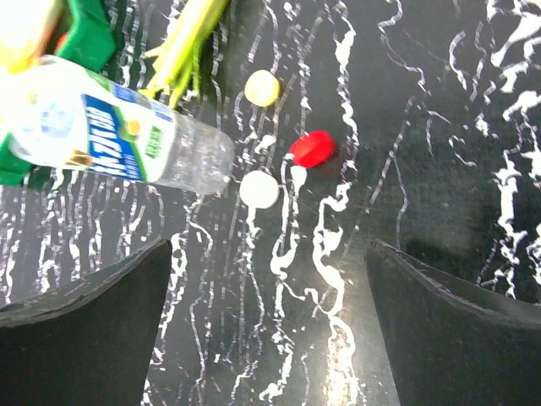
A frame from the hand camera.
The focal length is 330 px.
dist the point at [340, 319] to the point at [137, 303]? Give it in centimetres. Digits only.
17
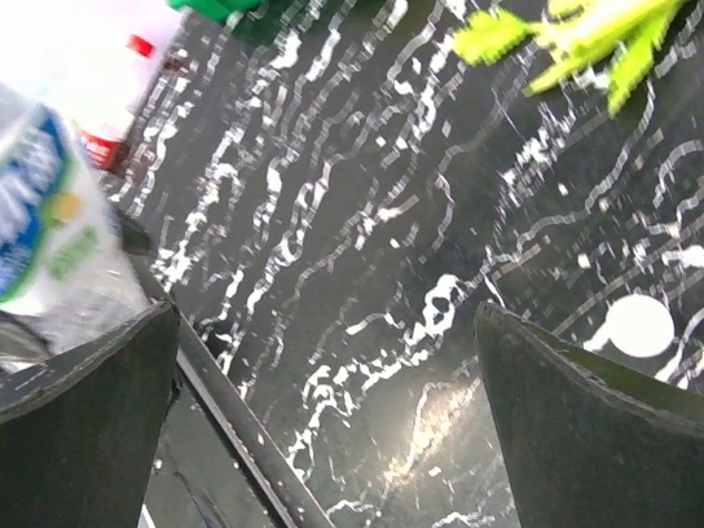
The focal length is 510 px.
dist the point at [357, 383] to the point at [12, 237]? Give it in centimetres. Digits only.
28
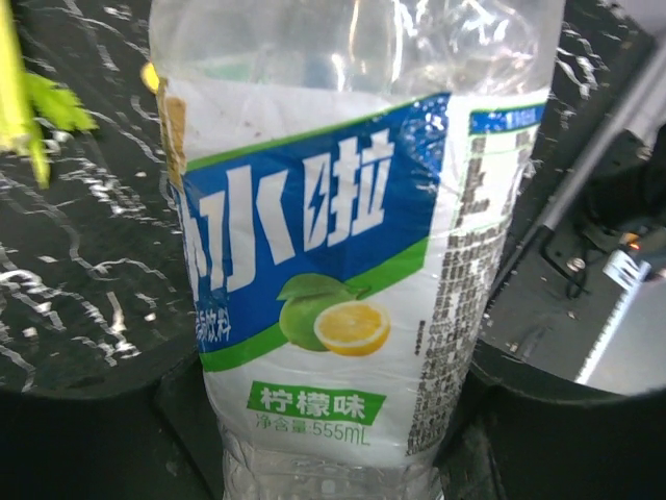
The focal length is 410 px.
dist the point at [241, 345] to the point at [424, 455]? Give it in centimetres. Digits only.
5
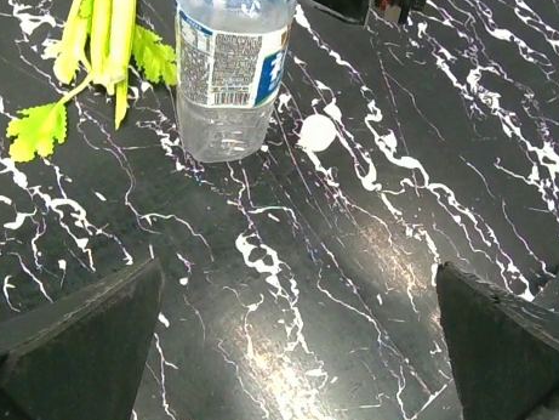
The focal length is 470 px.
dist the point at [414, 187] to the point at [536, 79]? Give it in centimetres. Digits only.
22
